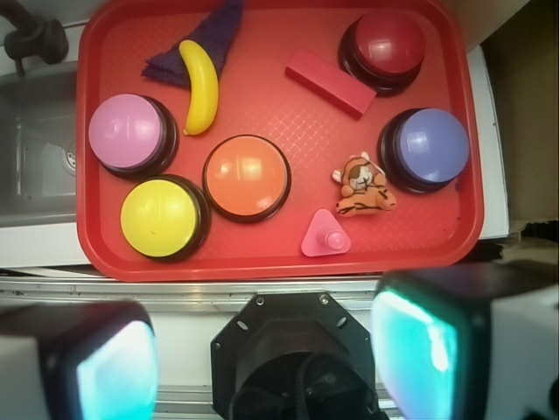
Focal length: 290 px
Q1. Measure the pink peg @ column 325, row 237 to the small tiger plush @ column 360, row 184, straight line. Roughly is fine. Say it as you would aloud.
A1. Fifty-nine millimetres.

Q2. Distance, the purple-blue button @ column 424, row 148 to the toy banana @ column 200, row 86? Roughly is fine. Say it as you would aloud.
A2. Two hundred seventeen millimetres.

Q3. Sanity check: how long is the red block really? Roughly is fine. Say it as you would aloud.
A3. Ninety millimetres.

